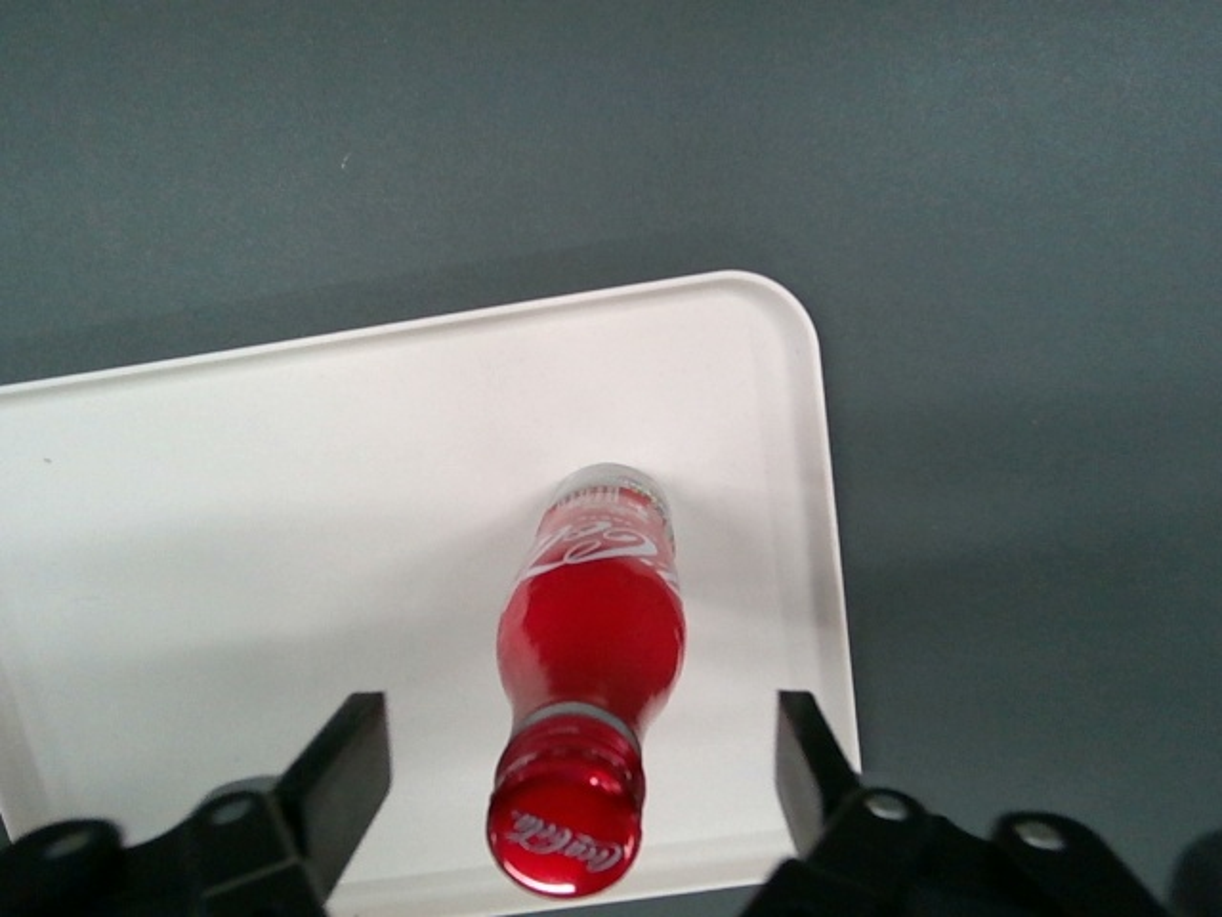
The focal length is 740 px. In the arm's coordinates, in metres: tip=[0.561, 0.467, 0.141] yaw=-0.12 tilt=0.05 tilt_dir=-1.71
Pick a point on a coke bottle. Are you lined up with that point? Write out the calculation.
Coke bottle: at (589, 650)
Where the gripper would land: (573, 712)
Gap right in the picture ≈ 0.003 m
Gap up in the picture ≈ 0.007 m
Picture right, in the arm's axes = (cos(yaw), sin(yaw)) = (cos(-0.12), sin(-0.12)) = (0.993, -0.120)
Picture up, in the arm's axes = (-sin(yaw), cos(yaw)) = (0.120, 0.993)
Move = gap right · picture right + gap up · picture up = 0.003 · (0.993, -0.120) + 0.007 · (0.120, 0.993) = (0.004, 0.007) m
New position = tip + move = (0.561, 0.467) + (0.004, 0.007) = (0.565, 0.474) m
Length of the move = √(0.004² + 0.007²) = 0.008 m
Lined up (within 0.02 m)? 0.008 < 0.02, so yes
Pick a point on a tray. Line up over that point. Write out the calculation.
Tray: at (287, 554)
Where the gripper would land: (573, 712)
Gap right in the picture ≈ -0.133 m
Gap up in the picture ≈ -0.013 m, ignoring height (the point only appears above the landing spot because of the viewpoint)
Picture right, in the arm's axes = (cos(yaw), sin(yaw)) = (cos(-0.12), sin(-0.12)) = (0.993, -0.120)
Picture up, in the arm's axes = (-sin(yaw), cos(yaw)) = (0.120, 0.993)
Move = gap right · picture right + gap up · picture up = -0.133 · (0.993, -0.120) + (-0.013) · (0.120, 0.993) = (-0.134, 0.003) m
New position = tip + move = (0.561, 0.467) + (-0.134, 0.003) = (0.427, 0.470) m
Length of the move = √((-0.134)² + 0.003²) = 0.134 m
Lined up to begin with (within 0.02 m)? 0.134 ≥ 0.02, so no
